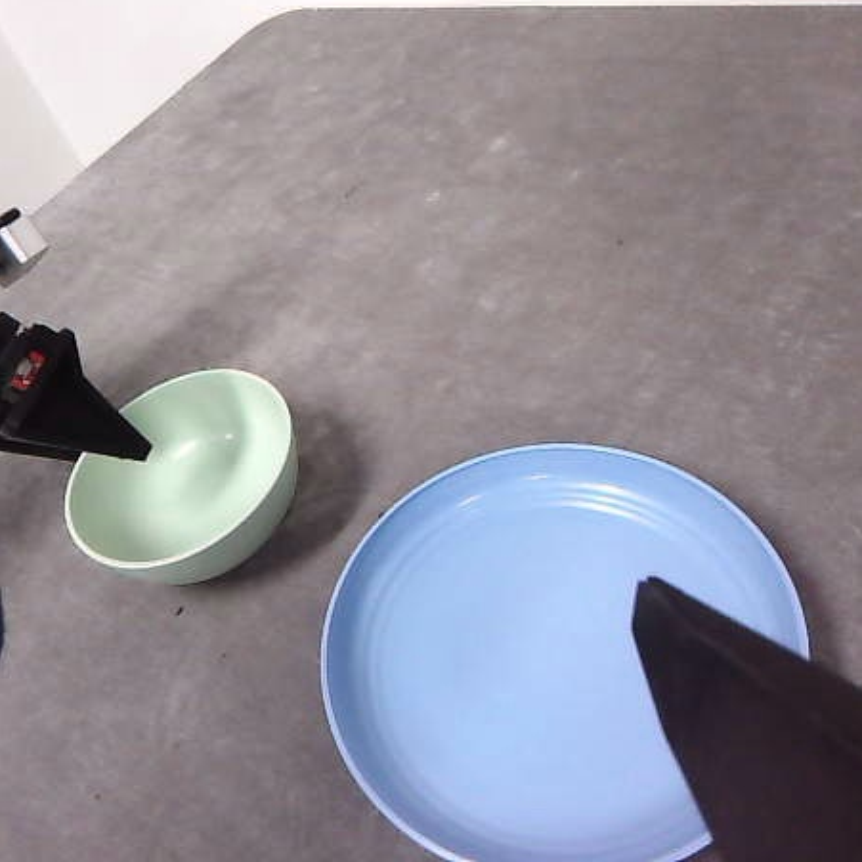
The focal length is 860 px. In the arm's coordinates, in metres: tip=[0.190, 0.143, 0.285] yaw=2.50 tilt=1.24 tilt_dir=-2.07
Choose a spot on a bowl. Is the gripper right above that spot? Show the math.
Bowl: pixel (197, 471)
Where the gripper would land: below the image
Offset right in the image ≈ -0.169 m
Offset up in the image ≈ 0.292 m
Image right, in the arm's axes = (cos(yaw), sin(yaw)) = (cos(2.50), sin(2.50)) = (-0.801, 0.598)
Image up, in the arm's axes = (-sin(yaw), cos(yaw)) = (-0.598, -0.801)
Move = offset right × image right + offset up × image up = -0.169 × (-0.801, 0.598) + 0.292 × (-0.598, -0.801) = (-0.039, -0.335) m
Target = tip + move = (0.190, 0.143) + (-0.039, -0.335) = (0.151, -0.192) m
Distance to move = √((-0.039)² + (-0.335)²) = 0.337 m
Lined up (within 0.02 m)? 0.337 ≥ 0.02, so no
